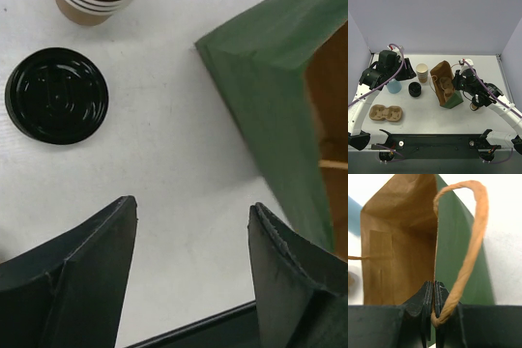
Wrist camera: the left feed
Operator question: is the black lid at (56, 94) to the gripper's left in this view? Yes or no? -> yes
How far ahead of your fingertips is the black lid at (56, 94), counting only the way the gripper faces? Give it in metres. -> 0.198
